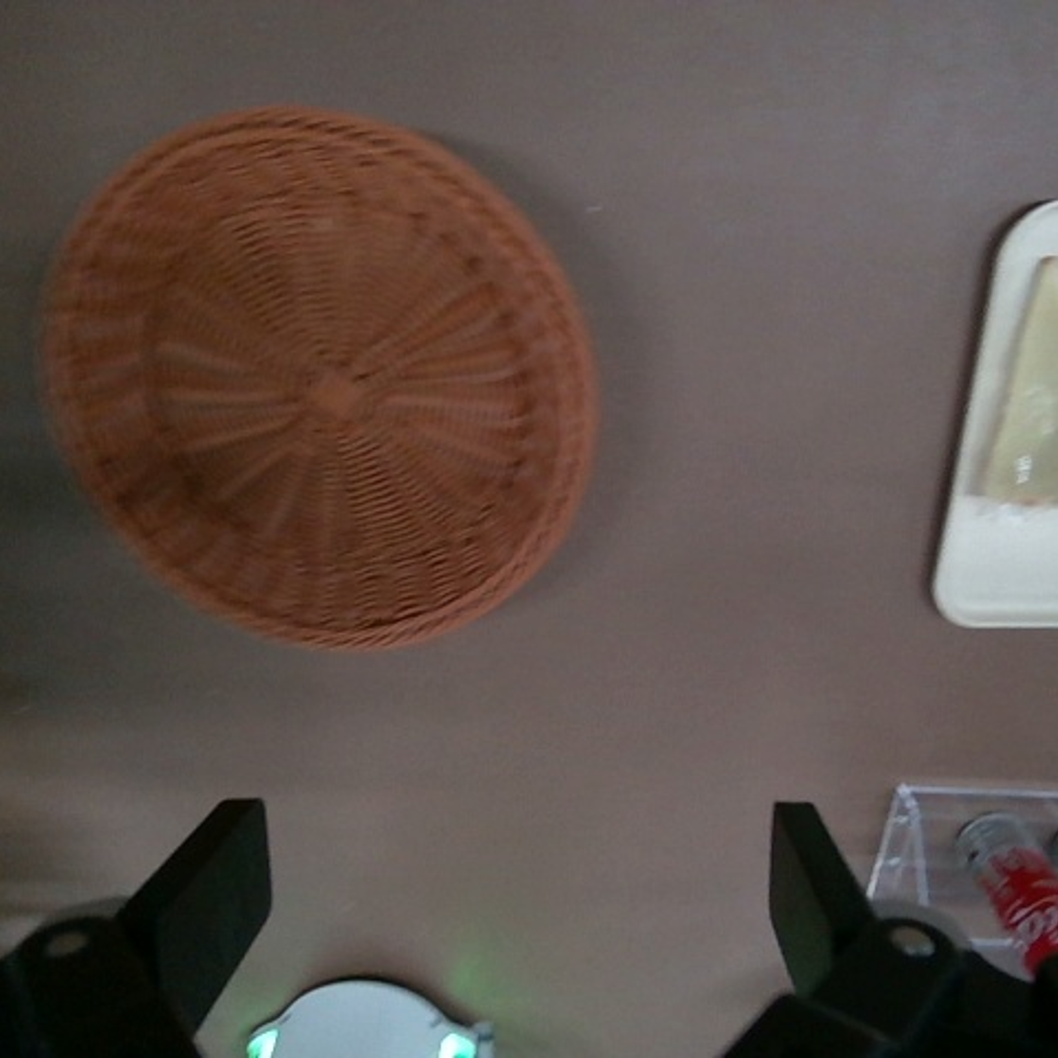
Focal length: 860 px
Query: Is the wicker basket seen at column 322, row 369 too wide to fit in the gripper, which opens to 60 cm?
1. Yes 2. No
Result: 2
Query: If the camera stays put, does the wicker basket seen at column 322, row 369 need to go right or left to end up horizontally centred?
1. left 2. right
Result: 2
